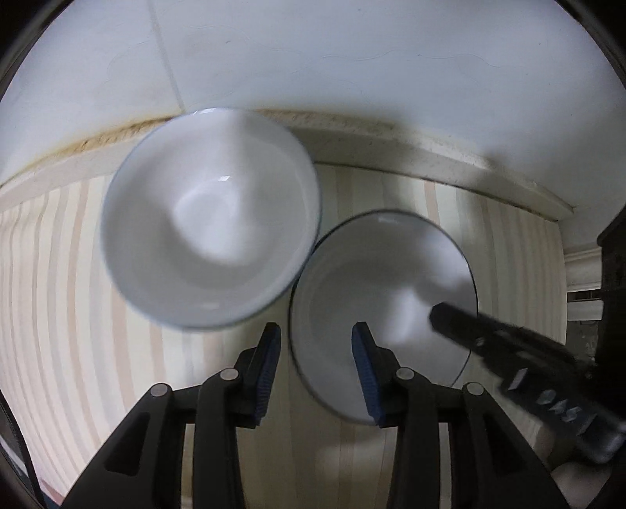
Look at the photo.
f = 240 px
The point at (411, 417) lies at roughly 5.4 cm from the camera.
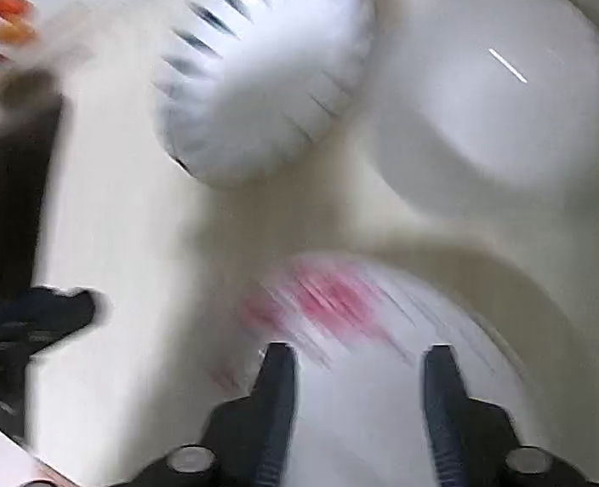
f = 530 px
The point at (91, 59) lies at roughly 52.1 cm from the camera.
